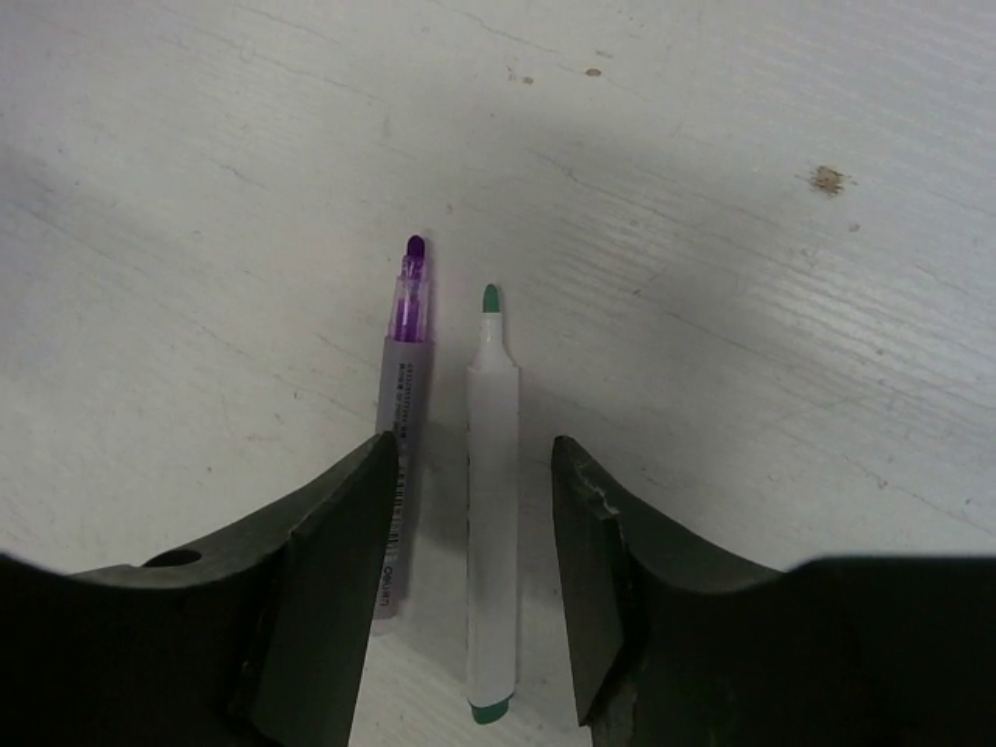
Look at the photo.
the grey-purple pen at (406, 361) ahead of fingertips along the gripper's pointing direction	1.8 centimeters
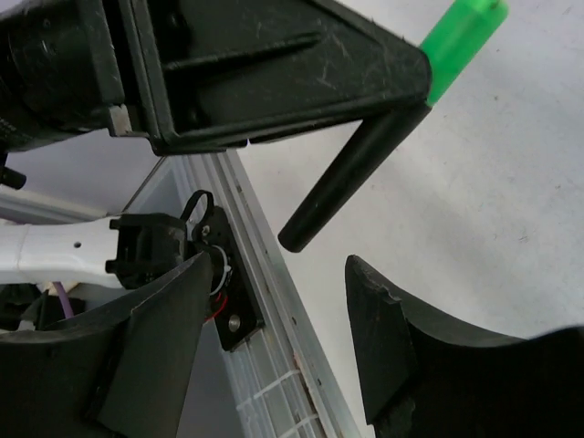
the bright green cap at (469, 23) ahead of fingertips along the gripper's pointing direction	3.2 centimeters
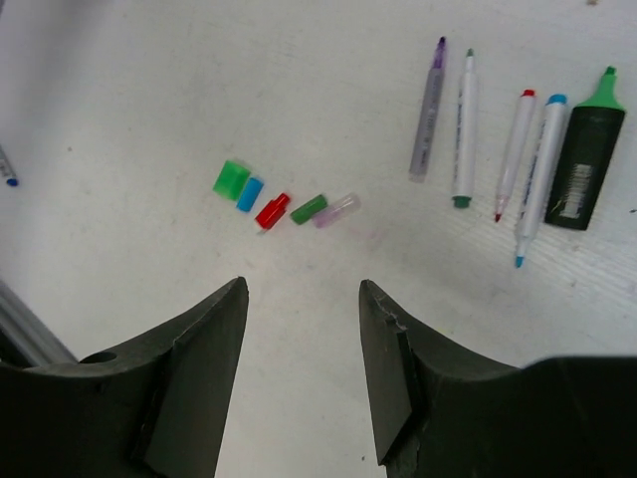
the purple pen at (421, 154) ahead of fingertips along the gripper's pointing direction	14.6 centimeters
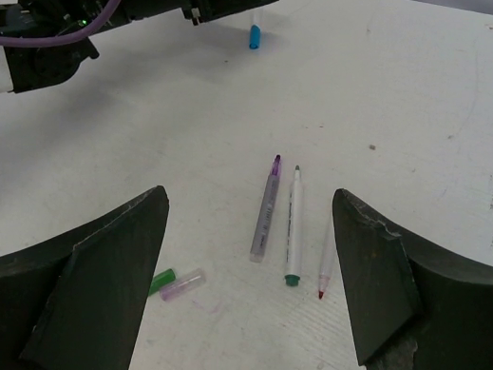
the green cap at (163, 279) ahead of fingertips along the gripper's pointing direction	4.0 centimeters
